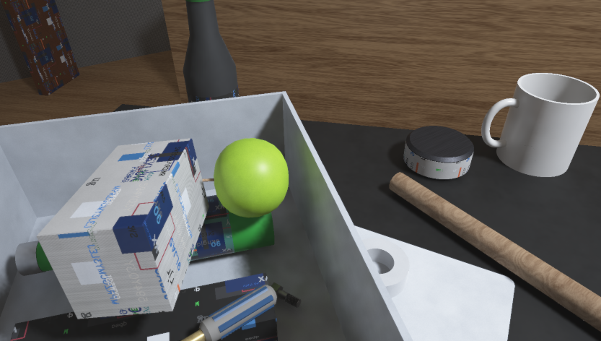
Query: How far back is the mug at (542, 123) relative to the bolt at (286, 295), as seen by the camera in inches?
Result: 4.9 inches
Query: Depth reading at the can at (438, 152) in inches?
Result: 20.7 inches
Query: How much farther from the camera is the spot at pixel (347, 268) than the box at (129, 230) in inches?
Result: 2.6 inches
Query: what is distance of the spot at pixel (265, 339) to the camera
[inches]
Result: 13.6 inches
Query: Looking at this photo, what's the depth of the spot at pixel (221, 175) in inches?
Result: 14.1 inches
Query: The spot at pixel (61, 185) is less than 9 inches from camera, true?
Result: no
